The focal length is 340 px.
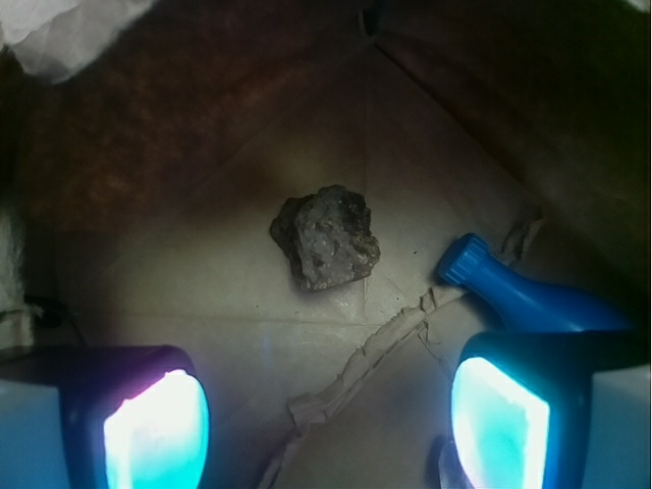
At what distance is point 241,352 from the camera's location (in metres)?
0.12

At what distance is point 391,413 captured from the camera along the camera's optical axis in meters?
0.12

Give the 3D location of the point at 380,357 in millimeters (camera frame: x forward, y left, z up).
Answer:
(117, -25, -38)

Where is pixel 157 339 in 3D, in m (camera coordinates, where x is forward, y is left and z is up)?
(0.116, 0.054, -0.032)

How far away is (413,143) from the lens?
0.401 feet

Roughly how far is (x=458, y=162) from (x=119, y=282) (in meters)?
0.13

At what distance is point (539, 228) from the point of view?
11.8cm

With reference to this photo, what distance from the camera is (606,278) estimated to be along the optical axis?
0.11 m

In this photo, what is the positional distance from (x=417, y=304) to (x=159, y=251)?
0.307 ft

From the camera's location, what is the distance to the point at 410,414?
0.380 ft

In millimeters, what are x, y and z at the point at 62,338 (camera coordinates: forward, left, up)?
(117, 91, -33)

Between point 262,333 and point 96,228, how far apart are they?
70 mm

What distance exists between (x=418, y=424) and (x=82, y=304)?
128mm

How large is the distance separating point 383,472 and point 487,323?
64mm

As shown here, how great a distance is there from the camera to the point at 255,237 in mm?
120

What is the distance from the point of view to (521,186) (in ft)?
0.39

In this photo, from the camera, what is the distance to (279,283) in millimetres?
118

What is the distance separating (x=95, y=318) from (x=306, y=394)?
0.08 metres
